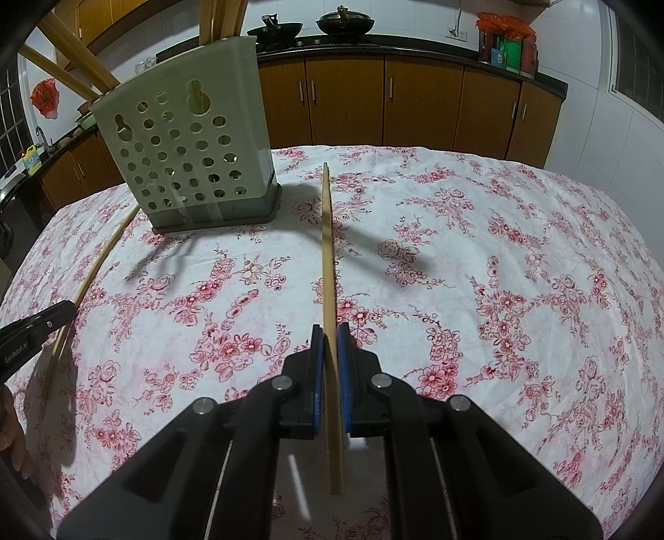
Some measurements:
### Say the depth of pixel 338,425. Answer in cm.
~9.9 cm

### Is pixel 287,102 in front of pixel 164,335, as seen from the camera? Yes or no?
no

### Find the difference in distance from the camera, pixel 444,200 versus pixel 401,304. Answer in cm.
~7.0 cm

